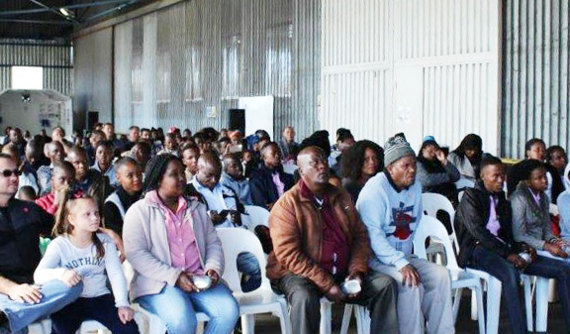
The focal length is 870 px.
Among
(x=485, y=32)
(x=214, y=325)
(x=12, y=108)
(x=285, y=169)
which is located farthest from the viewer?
(x=12, y=108)

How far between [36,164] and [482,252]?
498cm

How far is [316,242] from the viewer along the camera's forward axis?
4.77 m

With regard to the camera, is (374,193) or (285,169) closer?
(374,193)

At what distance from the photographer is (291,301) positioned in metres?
4.52

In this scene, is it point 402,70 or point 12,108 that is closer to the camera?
point 402,70

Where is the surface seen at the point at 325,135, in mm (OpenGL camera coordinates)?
(443, 349, -9565)

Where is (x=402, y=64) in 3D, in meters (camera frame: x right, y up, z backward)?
(1.67, 1.45, -12.33)

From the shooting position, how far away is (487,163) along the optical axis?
5489mm

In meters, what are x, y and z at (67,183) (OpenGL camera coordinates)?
(-1.41, -0.11, -5.67)

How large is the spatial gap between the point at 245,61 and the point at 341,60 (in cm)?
378

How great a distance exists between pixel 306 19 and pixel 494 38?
190 inches

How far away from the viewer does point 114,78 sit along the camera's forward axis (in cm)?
2537

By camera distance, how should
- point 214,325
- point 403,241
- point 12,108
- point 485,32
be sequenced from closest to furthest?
1. point 214,325
2. point 403,241
3. point 485,32
4. point 12,108

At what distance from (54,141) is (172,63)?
1115 cm

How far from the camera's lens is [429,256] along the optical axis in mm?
6928

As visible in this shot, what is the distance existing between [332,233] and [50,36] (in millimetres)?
27757

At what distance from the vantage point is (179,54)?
66.7 ft

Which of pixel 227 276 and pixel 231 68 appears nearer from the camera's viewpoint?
pixel 227 276

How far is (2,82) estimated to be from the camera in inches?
1191

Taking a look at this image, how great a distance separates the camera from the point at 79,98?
2951 centimetres

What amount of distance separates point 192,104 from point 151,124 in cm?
295

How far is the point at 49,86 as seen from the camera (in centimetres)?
3078
